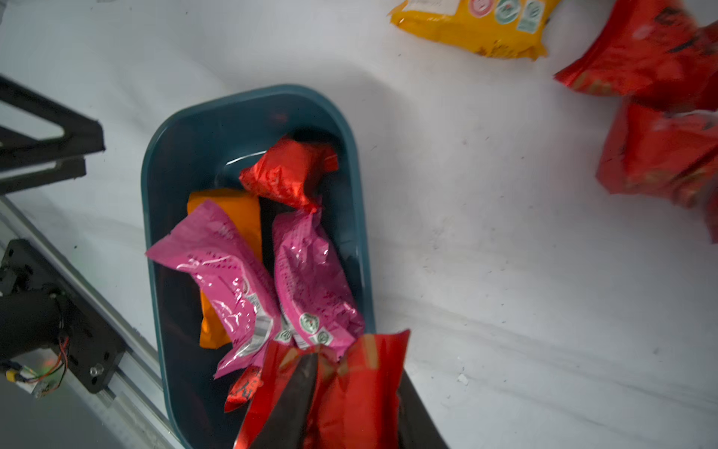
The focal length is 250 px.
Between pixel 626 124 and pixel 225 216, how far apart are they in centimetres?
25.3

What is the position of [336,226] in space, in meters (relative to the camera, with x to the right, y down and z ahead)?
(-0.014, 0.002, 0.212)

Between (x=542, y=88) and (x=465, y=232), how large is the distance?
0.109 meters

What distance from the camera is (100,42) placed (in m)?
0.270

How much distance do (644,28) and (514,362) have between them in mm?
206

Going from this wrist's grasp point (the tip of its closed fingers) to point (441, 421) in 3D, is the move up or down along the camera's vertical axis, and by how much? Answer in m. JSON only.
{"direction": "down", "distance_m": 0.099}

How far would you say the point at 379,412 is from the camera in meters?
0.063

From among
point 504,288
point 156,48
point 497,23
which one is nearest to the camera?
point 497,23

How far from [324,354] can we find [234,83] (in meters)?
0.247

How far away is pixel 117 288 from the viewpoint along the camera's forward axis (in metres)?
0.279

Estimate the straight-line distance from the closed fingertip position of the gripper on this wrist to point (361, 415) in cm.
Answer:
3.3

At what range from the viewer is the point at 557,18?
0.177 metres

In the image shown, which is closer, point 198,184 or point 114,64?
point 198,184

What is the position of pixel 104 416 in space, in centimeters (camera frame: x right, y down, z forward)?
(-28.7, 20.7, 29.0)

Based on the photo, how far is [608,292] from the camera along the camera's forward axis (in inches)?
6.82

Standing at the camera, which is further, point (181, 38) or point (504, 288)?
point (181, 38)

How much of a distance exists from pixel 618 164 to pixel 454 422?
201 millimetres

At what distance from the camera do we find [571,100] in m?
0.176

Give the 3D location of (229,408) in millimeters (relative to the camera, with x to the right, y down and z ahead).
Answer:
(-104, 145, 212)

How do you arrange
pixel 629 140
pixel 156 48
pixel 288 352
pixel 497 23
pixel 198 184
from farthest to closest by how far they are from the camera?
pixel 156 48 → pixel 198 184 → pixel 497 23 → pixel 629 140 → pixel 288 352

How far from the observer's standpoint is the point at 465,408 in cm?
19.9

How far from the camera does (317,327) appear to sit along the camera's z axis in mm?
169

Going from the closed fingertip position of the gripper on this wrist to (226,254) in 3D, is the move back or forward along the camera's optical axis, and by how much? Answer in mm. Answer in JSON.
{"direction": "forward", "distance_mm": 79}

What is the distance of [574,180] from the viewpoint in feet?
0.578

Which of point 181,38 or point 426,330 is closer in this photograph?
point 426,330

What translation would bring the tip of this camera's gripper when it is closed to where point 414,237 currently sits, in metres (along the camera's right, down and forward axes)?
(0.049, -0.041, 0.109)

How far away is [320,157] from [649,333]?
0.253 m
